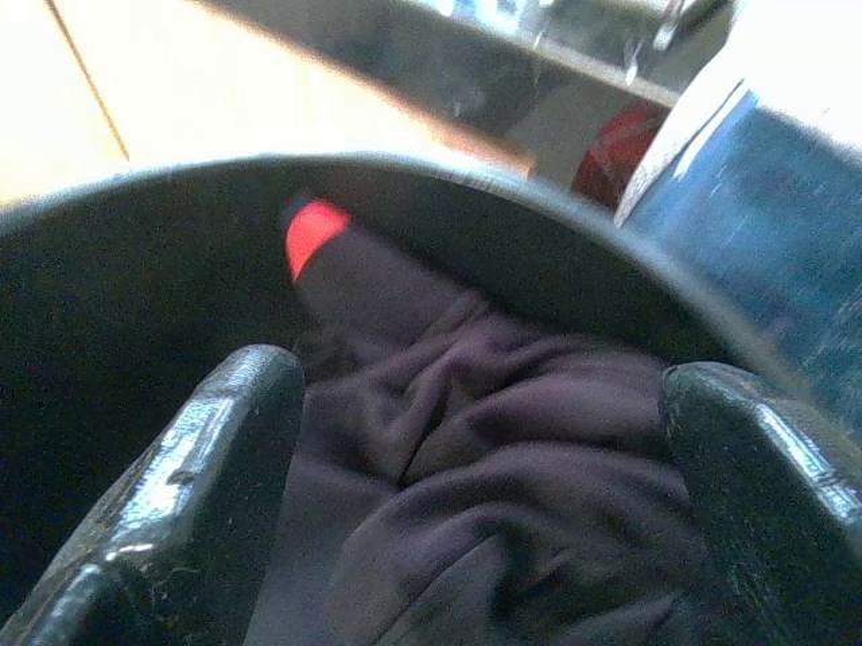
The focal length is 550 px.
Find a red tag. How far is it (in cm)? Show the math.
Pixel: (314, 232)
Endpoints: (287, 255), (335, 206)
Span in the image = sqrt((335 - 287)**2 + (255 - 206)**2) = 69 px
Physical span ~ 2.9 cm
Distance = focal length * physical span / span in the image = 550 * 2.9 / 69 = 23.1 cm
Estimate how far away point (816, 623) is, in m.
0.06
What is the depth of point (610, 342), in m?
0.19
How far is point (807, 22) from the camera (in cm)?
23.3
